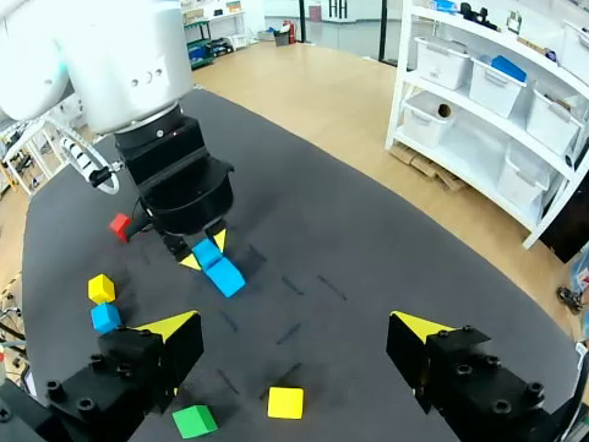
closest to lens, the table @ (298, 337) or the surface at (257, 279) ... table @ (298, 337)
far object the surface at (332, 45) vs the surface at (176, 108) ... surface at (332, 45)
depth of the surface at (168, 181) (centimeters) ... 18.3
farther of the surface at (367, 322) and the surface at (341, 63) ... surface at (341, 63)
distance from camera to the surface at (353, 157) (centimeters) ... 153.6
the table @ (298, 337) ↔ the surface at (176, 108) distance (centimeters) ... 25.3
